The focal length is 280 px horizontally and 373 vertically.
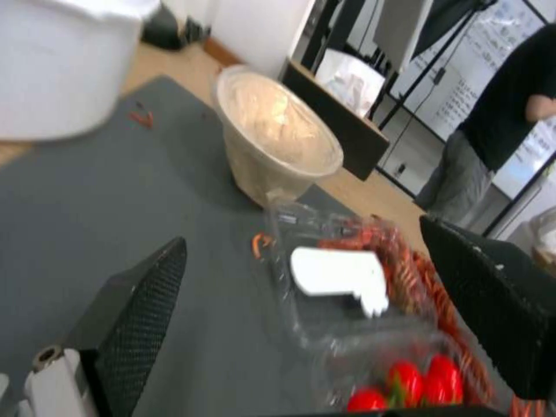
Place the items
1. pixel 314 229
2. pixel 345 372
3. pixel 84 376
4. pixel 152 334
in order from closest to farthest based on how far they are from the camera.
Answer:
1. pixel 84 376
2. pixel 152 334
3. pixel 345 372
4. pixel 314 229

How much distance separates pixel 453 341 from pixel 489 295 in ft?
0.946

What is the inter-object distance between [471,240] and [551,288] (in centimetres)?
2.2

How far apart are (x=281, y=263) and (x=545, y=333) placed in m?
0.204

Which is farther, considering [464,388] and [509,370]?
[464,388]

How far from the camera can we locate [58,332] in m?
0.160

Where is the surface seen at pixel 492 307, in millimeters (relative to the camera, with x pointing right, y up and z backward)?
(63, -22, -82)

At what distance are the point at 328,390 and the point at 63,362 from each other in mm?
187

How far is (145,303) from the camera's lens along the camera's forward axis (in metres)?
0.086

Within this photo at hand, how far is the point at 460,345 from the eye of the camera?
332 millimetres

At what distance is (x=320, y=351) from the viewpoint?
22.1 centimetres

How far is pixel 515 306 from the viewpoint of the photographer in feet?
0.241

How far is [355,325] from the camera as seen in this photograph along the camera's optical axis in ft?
0.876

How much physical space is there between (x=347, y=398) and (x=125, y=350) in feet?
0.596

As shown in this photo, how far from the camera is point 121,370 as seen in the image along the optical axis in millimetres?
74

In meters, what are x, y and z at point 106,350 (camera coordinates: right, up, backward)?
(-0.041, -0.026, -0.068)

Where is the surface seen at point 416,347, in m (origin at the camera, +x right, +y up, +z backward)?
(0.140, -0.104, -0.280)

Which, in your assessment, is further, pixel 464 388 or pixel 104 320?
pixel 464 388

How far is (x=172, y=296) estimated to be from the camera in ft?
0.347

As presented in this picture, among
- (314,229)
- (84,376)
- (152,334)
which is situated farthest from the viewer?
(314,229)

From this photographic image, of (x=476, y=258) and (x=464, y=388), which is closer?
(x=476, y=258)

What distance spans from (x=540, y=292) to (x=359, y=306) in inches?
9.46

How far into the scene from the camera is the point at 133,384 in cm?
7.9
